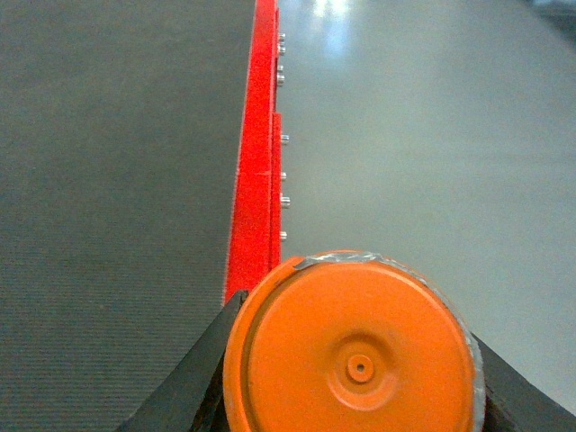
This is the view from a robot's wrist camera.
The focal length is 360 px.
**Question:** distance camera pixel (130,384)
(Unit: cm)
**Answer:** 21

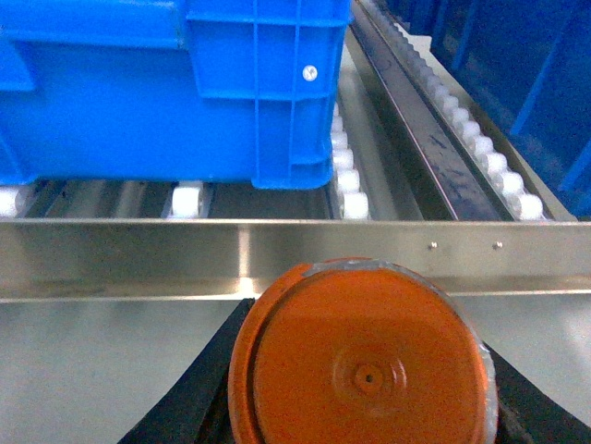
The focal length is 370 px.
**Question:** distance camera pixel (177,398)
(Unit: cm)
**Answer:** 6

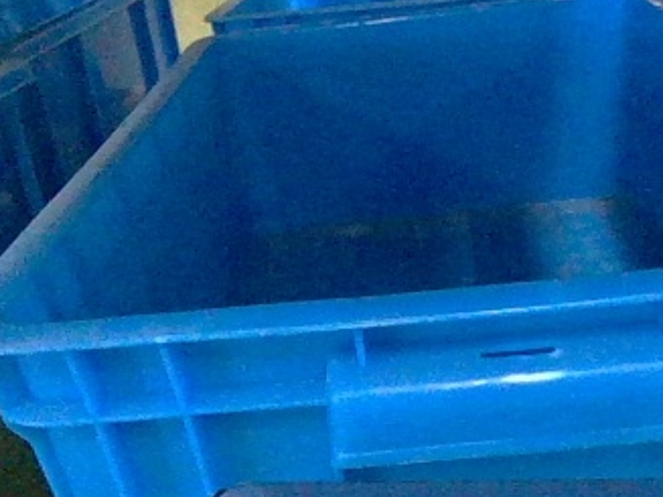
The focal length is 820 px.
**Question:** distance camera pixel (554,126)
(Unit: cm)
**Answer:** 62

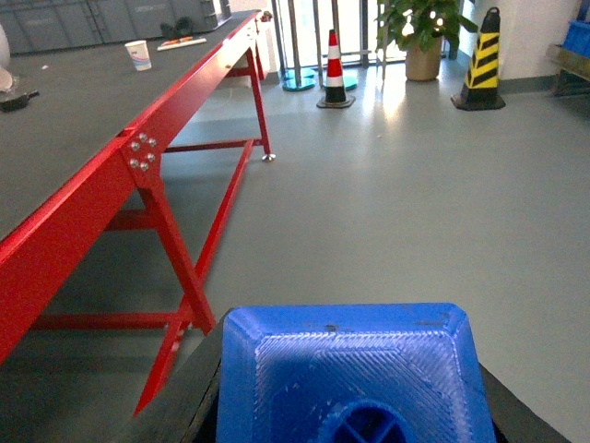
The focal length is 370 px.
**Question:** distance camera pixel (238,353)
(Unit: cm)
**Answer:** 6

